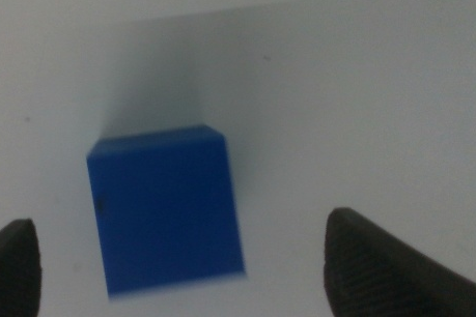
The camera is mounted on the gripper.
Find the left/right offset of the blue cube relative to the tips of the gripper. Use millimeters. Digits only. Count right as positive. Answer: -7
